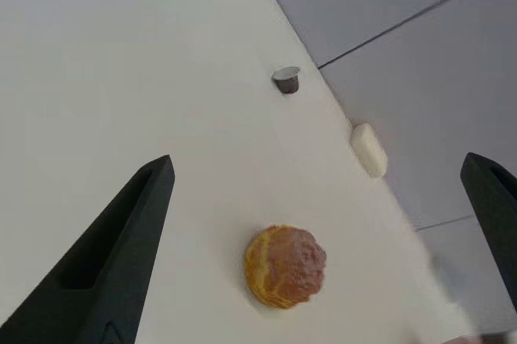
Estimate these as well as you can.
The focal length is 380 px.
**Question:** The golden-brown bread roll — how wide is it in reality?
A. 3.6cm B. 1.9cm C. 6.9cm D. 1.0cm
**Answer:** C

